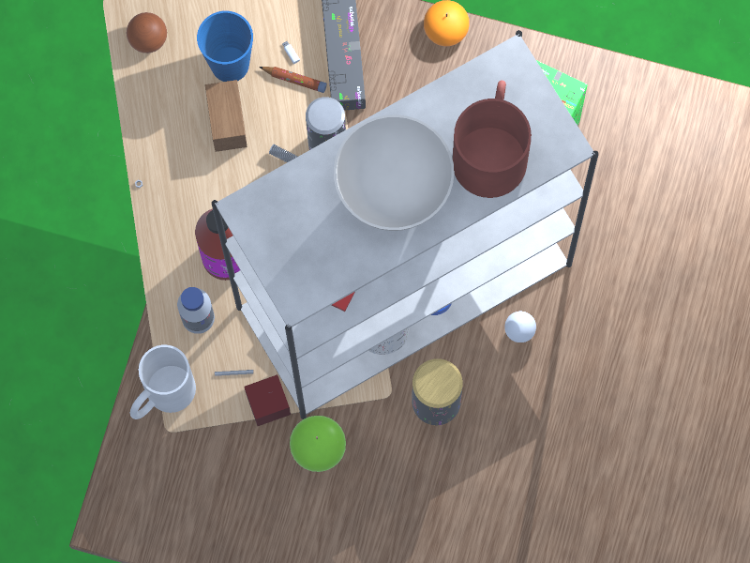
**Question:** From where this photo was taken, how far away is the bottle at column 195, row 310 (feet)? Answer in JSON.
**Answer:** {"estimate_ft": 11.6}

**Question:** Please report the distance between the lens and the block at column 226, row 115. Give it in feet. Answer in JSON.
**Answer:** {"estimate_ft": 11.9}

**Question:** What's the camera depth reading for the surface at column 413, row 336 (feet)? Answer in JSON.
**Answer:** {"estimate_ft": 11.8}

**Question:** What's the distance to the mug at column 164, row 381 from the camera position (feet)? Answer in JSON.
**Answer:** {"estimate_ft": 11.8}

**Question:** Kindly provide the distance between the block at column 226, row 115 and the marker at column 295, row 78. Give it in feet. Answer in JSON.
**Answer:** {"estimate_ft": 0.4}

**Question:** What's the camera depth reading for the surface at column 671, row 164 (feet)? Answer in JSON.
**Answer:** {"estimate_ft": 12.1}

